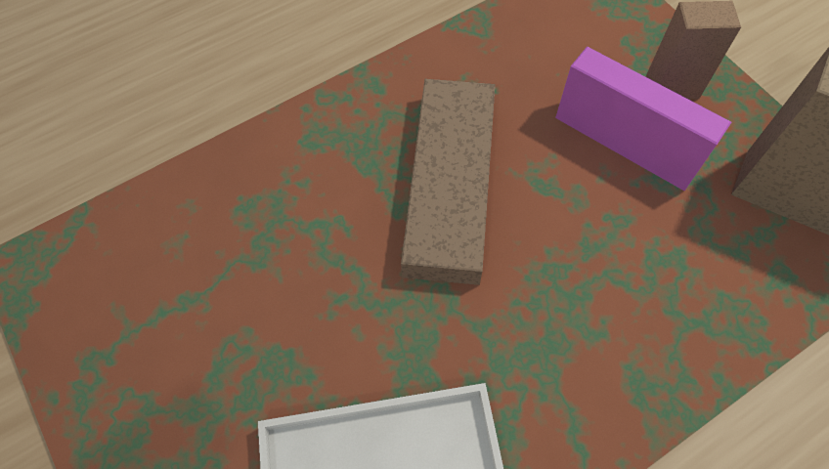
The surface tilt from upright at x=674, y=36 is 0°.
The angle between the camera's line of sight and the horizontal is 64°.
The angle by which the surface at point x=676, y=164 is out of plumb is 0°.
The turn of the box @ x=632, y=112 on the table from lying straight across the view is 37°.
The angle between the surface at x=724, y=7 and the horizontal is 0°.
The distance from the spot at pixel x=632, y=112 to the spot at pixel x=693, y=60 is 5.5 centimeters.
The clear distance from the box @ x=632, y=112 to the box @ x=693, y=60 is 2.9 centimeters.
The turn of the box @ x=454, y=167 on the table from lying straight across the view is 84°.
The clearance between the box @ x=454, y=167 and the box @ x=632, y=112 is 3.9 centimeters.
